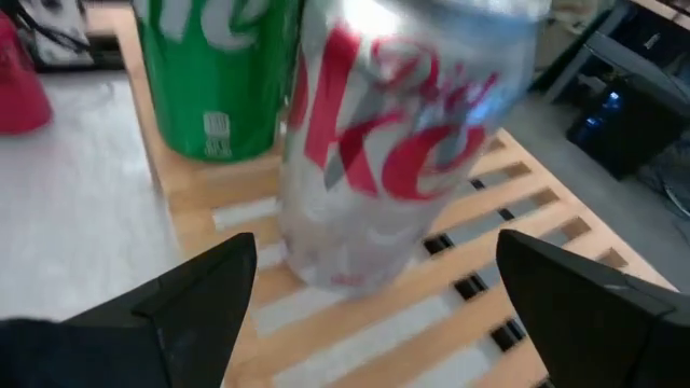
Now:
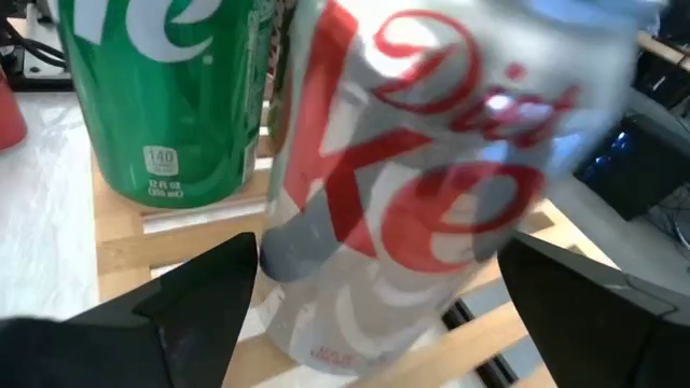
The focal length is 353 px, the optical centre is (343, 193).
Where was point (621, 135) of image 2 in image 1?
[613, 95]
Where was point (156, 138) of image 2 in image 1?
[212, 107]
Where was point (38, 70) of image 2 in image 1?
[53, 54]
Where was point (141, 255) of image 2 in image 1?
[201, 201]
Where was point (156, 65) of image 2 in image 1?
[219, 50]
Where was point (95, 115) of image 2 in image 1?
[161, 89]
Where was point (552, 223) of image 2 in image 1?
[528, 171]
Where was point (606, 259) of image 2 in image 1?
[573, 199]
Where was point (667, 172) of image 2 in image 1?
[658, 131]
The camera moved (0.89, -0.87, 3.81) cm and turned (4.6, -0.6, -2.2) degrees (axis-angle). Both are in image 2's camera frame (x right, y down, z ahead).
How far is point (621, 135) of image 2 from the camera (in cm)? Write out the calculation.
Match in image 1: (613, 95)
Lens distortion: small
Corrected for the turn = (613, 95) rotated by (-4.6, 0.6, 2.2) degrees = (617, 135)
Disparity in x = 617 - 621 = -4 px, too small to triangulate
Depth by eye ~ 211.8 cm
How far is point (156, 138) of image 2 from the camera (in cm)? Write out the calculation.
Match in image 1: (212, 107)
Lens distortion: small
Corrected for the turn = (212, 107) rotated by (-4.6, 0.6, 2.2) degrees = (221, 132)
Disparity in x = 221 - 156 = 65 px
Pixels from centre = 221 - 343 = -122 px
Depth = (focal length * move right - pixels from centre * move ahead) / disparity = (353 * 0.89 - (-122) * 3.81) / 65 = (314.17 - (-464.82)) / 65 = 778.99 / 65 = 12.0 cm
